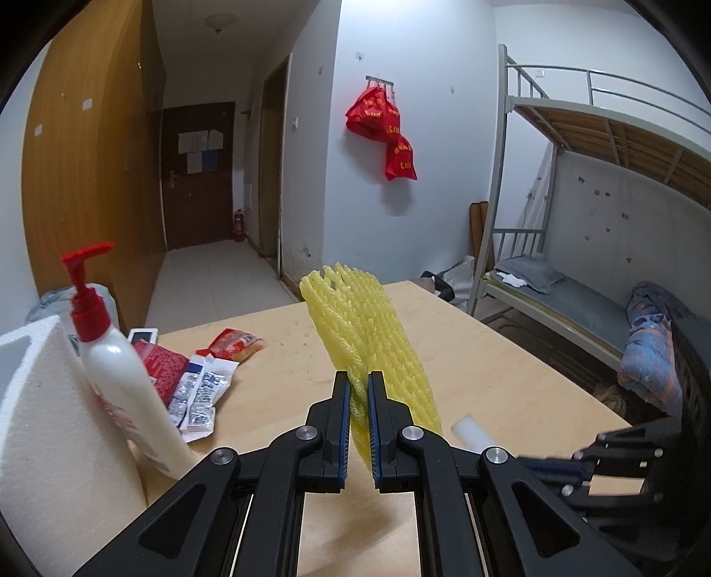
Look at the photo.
Looking at this photo, what's the depth of the spot at pixel x=324, y=260?
=> 161.5 cm
Straight-line distance, the spot at pixel x=293, y=152 to the spot at pixel x=418, y=318?
=> 177.9 cm
Which one is less deep in the scene, the spot at pixel x=284, y=356 or the spot at pixel x=418, y=318?
=> the spot at pixel x=284, y=356
Distance from camera: which is greater, the spot at pixel x=198, y=389 or the spot at pixel x=293, y=152?
=> the spot at pixel x=293, y=152
